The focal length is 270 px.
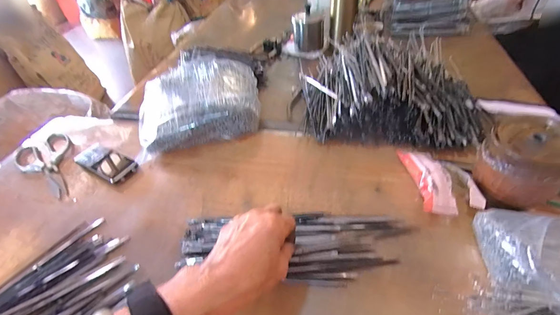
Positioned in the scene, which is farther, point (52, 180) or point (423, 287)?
point (52, 180)

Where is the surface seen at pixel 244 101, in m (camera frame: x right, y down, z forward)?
(-0.065, -0.101, 0.496)

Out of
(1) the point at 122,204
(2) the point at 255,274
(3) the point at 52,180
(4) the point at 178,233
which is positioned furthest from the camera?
(3) the point at 52,180

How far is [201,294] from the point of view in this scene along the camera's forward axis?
0.221 meters

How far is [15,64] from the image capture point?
143.2 centimetres

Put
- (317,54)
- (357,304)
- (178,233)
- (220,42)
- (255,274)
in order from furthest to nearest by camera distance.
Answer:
(220,42) → (317,54) → (178,233) → (357,304) → (255,274)

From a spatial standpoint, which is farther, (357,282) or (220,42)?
(220,42)

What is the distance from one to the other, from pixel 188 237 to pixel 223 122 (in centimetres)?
21.4

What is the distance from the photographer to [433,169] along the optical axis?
1.208ft

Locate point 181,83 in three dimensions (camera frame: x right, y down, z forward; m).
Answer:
(-0.202, -0.152, 0.562)

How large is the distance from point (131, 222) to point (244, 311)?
0.228 m

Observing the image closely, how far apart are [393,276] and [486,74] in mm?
525

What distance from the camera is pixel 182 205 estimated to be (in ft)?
1.396

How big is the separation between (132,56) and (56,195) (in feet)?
4.203

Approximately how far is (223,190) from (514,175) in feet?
1.226

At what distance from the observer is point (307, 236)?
35.3 cm

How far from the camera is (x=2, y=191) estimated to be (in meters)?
0.500

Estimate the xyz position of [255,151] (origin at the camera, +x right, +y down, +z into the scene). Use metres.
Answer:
(-0.045, -0.011, 0.500)

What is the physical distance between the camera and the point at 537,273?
239 mm

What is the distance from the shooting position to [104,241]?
0.389 metres

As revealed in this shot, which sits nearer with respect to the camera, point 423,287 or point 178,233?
point 423,287

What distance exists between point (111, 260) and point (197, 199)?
0.449 feet

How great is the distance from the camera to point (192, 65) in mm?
603
